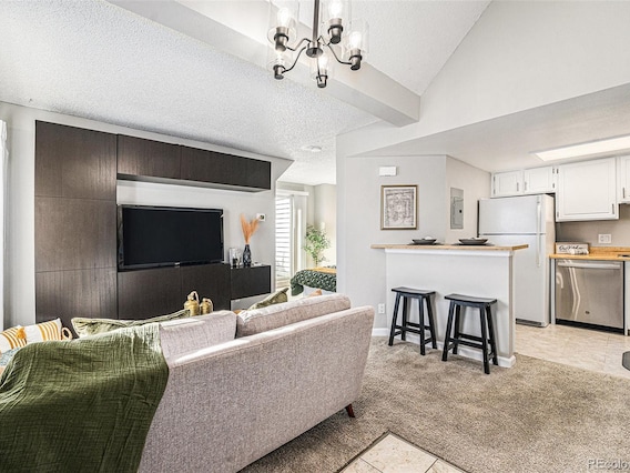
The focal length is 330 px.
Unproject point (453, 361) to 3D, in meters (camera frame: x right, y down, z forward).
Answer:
(1.28, 1.16, 3.11)

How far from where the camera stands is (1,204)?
253 centimetres

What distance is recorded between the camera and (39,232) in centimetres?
291

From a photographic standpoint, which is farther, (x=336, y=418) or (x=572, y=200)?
(x=572, y=200)

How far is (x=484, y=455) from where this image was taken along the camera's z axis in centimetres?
179

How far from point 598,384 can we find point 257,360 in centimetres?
277

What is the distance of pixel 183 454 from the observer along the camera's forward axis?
1303mm

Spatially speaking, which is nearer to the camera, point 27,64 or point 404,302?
point 27,64

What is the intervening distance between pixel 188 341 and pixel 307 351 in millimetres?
617

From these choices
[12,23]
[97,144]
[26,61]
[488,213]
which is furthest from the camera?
[488,213]

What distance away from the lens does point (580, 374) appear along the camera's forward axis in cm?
281

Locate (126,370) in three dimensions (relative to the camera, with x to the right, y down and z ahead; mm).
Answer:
(-646, 459, 1106)

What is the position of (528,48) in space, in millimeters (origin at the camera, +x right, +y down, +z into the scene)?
(1610, -1422, 2544)

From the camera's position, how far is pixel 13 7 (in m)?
1.73

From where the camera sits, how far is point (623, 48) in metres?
2.15

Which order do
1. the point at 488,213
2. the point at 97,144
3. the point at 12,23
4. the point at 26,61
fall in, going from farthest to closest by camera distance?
the point at 488,213
the point at 97,144
the point at 26,61
the point at 12,23

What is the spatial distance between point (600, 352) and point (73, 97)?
550 cm

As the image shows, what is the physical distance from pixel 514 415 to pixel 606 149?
327 centimetres

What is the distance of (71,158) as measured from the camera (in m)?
3.06

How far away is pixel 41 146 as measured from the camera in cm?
293

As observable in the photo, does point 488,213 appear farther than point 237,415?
Yes

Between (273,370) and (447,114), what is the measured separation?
8.75 feet

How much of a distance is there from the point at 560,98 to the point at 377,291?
2.49m
